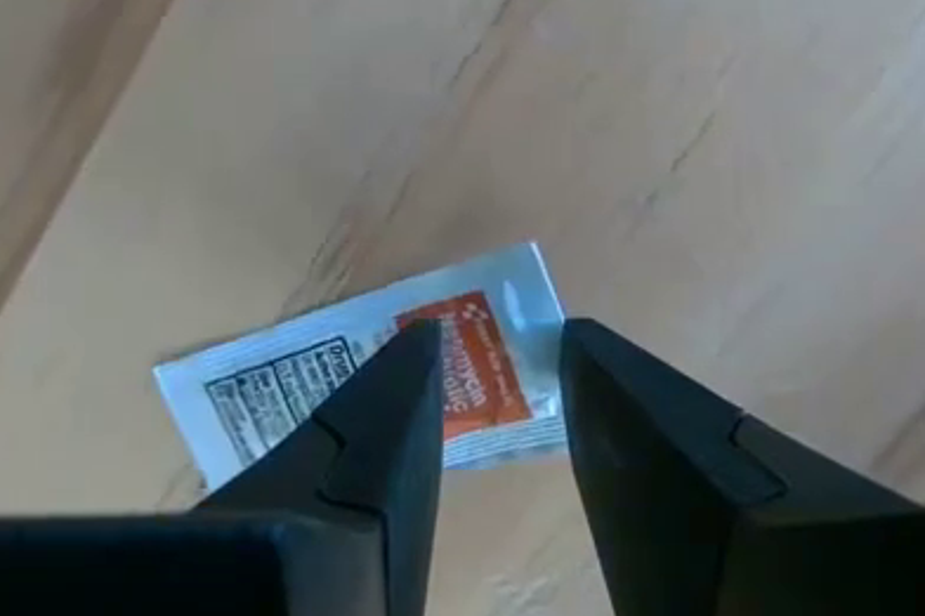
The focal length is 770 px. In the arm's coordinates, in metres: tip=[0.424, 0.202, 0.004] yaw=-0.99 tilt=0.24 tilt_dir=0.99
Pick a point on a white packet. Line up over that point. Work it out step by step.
White packet: pixel (244, 388)
Spot straight below the gripper: (510, 324)
Offset right in the picture ≈ -0.043 m
Offset up in the picture ≈ -0.013 m
Picture right, in the arm's axes = (cos(yaw), sin(yaw)) = (cos(-0.99), sin(-0.99)) = (0.549, -0.836)
Picture up, in the arm's axes = (-sin(yaw), cos(yaw)) = (0.836, 0.549)
Move = offset right · picture right + offset up · picture up = -0.043 · (0.549, -0.836) + (-0.013) · (0.836, 0.549) = (-0.034, 0.029) m
New position = tip + move = (0.424, 0.202) + (-0.034, 0.029) = (0.390, 0.231) m
Distance to move = √((-0.034)² + 0.029²) = 0.045 m
Lined up before moving (within 0.02 m)? 0.045 ≥ 0.02, so no
